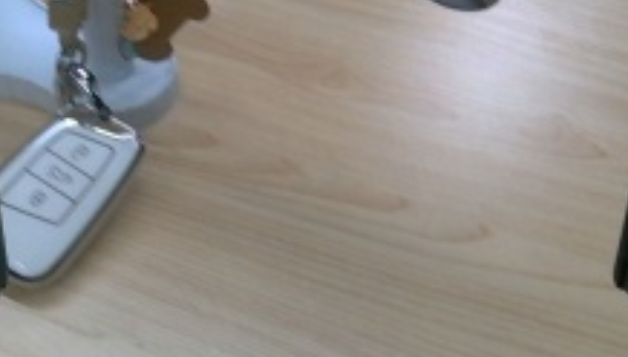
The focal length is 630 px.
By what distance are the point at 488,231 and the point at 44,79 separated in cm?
19.5

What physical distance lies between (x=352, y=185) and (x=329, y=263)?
0.127 ft

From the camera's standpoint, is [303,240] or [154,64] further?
[154,64]

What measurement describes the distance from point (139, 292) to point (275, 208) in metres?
0.062

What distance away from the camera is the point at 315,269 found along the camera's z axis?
237 millimetres

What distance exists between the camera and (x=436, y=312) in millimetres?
233

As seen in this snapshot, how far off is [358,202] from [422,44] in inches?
4.27

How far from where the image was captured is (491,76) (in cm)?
31.4

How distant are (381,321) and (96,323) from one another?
0.099 m

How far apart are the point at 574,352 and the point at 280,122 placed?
143 mm

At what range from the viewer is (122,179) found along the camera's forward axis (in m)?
0.226

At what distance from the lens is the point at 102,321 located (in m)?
0.214

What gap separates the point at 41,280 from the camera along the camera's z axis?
0.679 feet

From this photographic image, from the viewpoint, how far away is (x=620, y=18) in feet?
1.172

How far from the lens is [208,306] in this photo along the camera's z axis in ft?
0.729

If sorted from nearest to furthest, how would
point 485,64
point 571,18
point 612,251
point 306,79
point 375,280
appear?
point 375,280, point 612,251, point 306,79, point 485,64, point 571,18

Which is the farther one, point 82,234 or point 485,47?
point 485,47

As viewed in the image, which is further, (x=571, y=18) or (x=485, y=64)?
(x=571, y=18)

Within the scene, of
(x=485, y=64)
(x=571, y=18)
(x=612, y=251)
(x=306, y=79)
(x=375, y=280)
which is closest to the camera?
(x=375, y=280)

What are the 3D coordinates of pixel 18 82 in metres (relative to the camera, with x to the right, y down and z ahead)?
(-0.128, -0.042, 0.259)

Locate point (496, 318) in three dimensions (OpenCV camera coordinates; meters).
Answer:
(0.065, 0.050, 0.236)

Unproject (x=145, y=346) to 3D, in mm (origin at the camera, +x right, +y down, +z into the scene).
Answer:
(-57, 56, 211)

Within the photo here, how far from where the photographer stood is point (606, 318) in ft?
0.793
